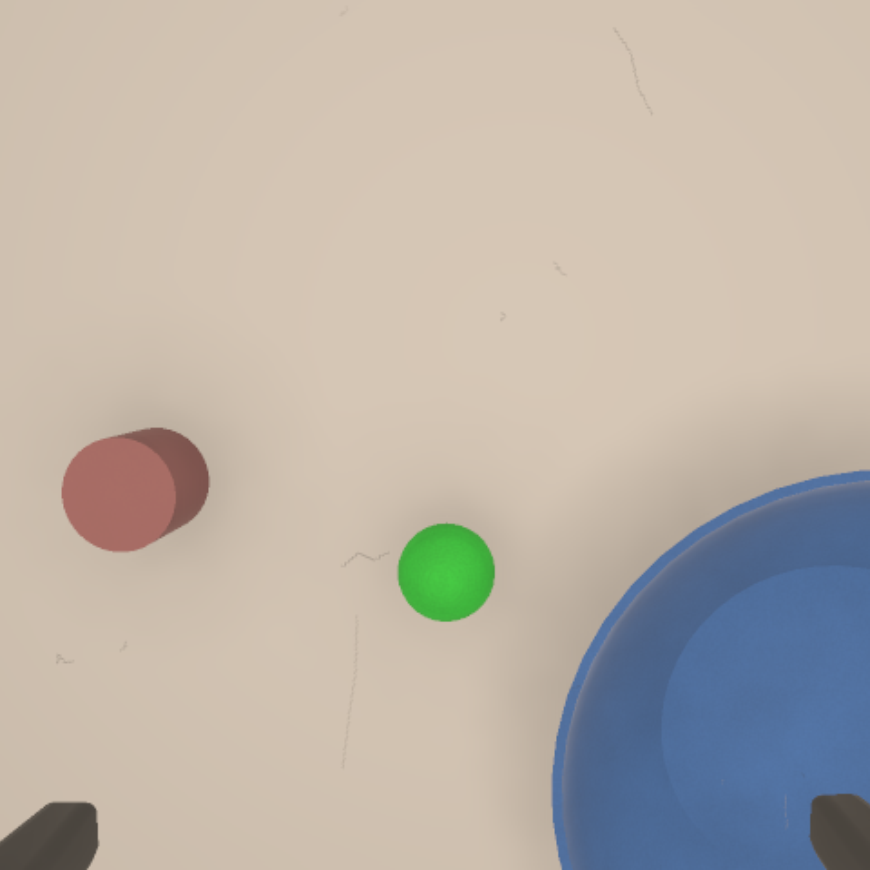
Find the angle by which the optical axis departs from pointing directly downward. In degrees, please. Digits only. 7
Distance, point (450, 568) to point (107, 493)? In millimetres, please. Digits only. 89
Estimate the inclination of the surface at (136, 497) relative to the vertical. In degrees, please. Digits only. 90
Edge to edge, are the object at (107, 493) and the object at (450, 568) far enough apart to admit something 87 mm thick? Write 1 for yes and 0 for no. 0
